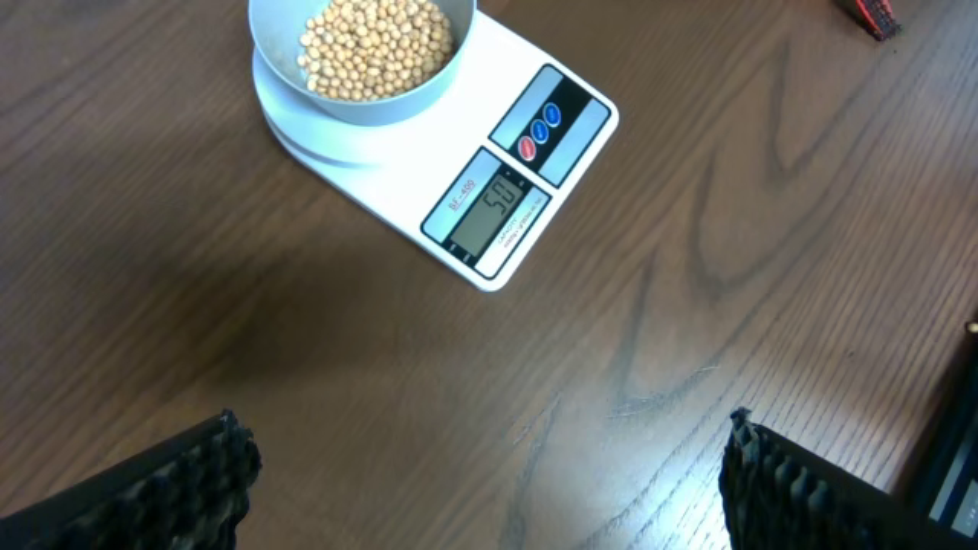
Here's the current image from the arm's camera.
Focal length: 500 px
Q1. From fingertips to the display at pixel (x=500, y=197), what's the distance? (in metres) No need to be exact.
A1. Close to 0.23 metres.

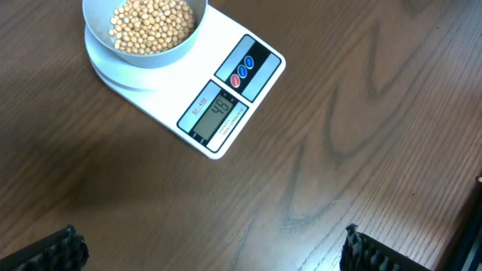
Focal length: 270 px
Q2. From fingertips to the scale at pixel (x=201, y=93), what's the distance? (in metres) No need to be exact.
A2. Close to 0.23 metres.

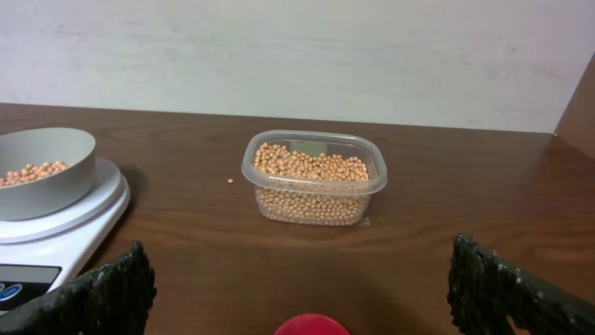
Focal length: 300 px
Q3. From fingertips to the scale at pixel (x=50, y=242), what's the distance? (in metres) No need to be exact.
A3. Close to 0.30 metres.

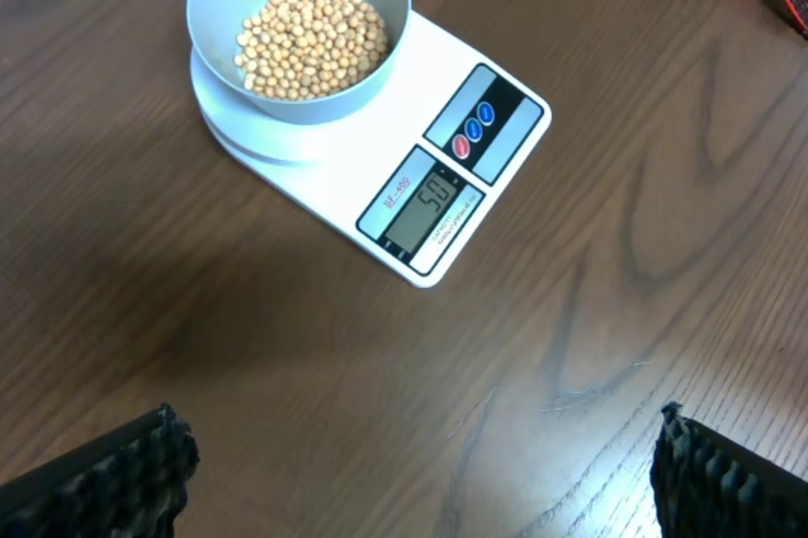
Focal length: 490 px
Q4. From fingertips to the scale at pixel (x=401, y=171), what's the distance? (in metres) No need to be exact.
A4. Close to 0.23 metres.

